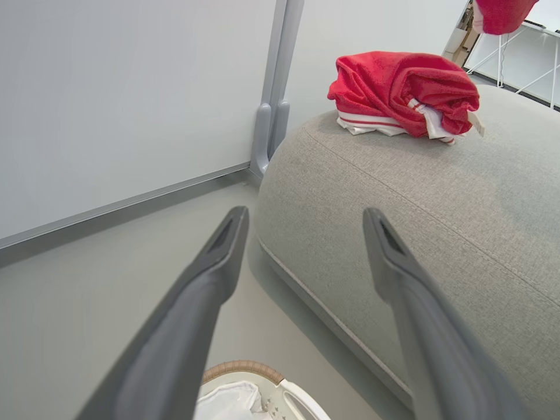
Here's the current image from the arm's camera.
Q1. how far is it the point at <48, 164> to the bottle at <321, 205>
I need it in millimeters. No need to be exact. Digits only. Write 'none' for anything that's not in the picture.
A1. none

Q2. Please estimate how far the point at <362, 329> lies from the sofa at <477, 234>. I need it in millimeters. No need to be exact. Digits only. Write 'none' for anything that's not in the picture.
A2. 196

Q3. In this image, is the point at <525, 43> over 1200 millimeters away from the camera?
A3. yes

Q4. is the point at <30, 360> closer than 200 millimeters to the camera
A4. no

